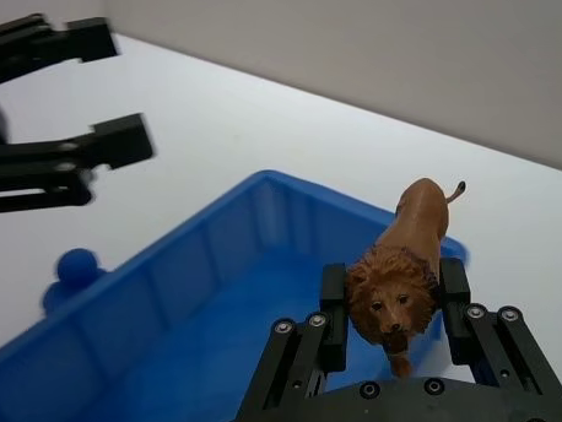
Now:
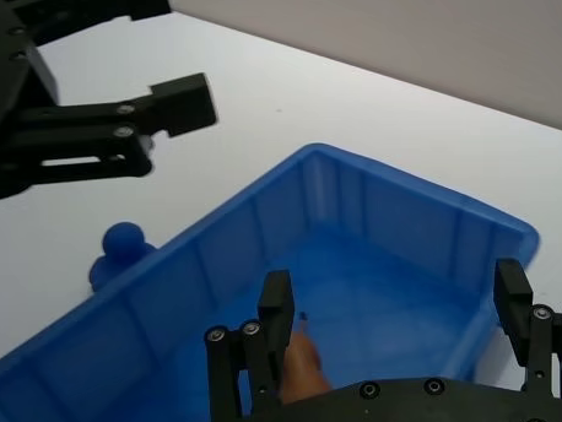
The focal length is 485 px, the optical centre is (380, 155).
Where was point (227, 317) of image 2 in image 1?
[179, 337]
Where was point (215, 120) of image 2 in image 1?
[152, 154]
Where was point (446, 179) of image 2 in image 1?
[394, 201]
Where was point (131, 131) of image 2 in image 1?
[73, 166]
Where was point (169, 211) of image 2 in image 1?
[126, 237]
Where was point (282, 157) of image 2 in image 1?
[239, 183]
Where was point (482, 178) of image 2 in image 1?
hidden
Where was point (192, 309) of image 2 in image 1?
[143, 331]
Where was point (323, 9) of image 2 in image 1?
[281, 39]
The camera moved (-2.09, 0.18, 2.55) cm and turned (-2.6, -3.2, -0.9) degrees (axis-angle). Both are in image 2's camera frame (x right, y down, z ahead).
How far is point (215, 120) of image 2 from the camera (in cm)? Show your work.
Match in image 1: (152, 154)
Lens distortion: small
With the camera's turn undone = (152, 154) rotated by (2.6, 3.2, 0.9) degrees = (184, 129)
Parallax in x = 184 - 215 = -31 px
Pixels from centre = 184 - 380 = -196 px
Depth = (focal length * move right - pixels from centre * move ahead) / parallax = (485 * (-2.09) - (-196) * 2.55) / (-31) = (-1013.65 - (-499.8)) / (-31) = -513.85 / (-31) = 16.6 cm
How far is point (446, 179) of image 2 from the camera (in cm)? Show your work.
Match in image 1: (394, 201)
Lens distortion: small
With the camera's turn undone = (394, 201) rotated by (2.6, 3.2, 0.9) degrees = (421, 179)
Parallax in x = 421 - 446 = -25 px
Pixels from centre = 421 - 380 = 41 px
Depth = (focal length * move right - pixels from centre * move ahead) / parallax = (485 * (-2.09) - 41 * 2.55) / (-25) = (-1013.65 - 104.55) / (-25) = -1118.2 / (-25) = 44.7 cm
